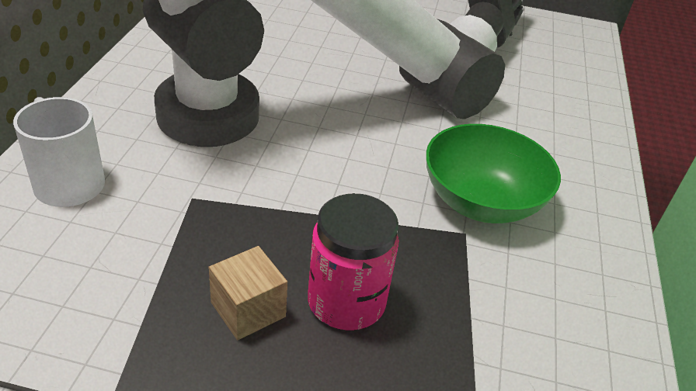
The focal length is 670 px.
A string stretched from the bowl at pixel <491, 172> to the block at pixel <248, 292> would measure 33 cm.
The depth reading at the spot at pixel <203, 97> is 71 cm.
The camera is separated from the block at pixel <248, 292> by 52 cm.
